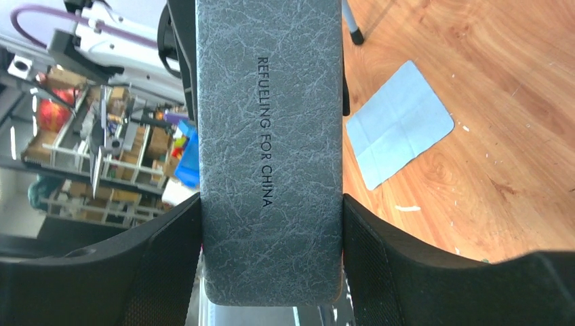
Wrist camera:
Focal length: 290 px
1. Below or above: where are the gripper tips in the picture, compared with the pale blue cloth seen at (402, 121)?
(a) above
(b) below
(b)
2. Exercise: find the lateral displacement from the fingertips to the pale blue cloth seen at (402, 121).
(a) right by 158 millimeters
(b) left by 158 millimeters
(a)
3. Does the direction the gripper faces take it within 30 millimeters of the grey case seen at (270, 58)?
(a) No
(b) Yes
(a)
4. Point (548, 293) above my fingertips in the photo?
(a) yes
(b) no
(b)
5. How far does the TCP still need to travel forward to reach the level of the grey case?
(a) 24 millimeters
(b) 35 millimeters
(a)
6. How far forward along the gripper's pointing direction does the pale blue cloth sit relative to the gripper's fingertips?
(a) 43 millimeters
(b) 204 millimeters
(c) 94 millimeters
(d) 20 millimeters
(b)
